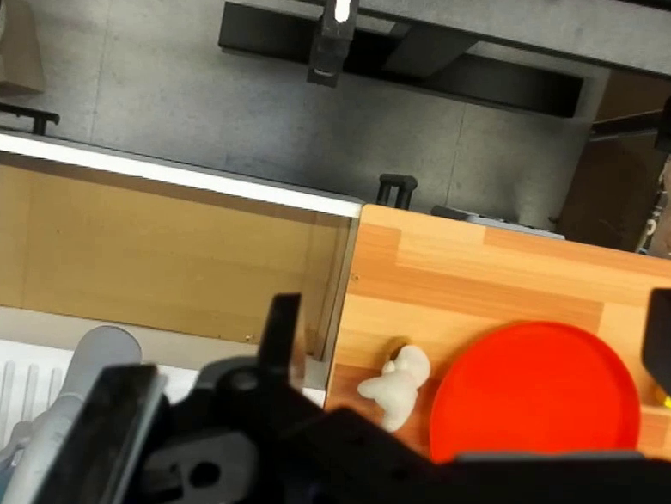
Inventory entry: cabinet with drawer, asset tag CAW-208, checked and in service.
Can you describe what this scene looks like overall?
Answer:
The view looks down past dark gripper parts onto a wooden worktop holding a red round item and a small whitish object. To the left is an open drawer that looks empty, with a white ribbed surface below it. Beyond them is a grey floor with some black metal framing.
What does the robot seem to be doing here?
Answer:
It may be moving something between the worktop and the open drawer, though the photo doesn't make the task certain.
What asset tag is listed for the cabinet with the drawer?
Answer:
The asset tag listed is CAW-208.
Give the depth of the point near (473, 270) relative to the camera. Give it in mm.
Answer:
approx. 534 mm
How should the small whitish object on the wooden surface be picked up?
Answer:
Grip it gently around its middle and lift it straight up, so it doesn't knock the red item beside it.
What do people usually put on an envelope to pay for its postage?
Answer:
A stamp
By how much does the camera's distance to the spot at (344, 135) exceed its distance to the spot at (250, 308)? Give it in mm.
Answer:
approx. 489 mm
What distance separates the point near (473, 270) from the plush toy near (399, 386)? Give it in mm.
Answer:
approx. 117 mm
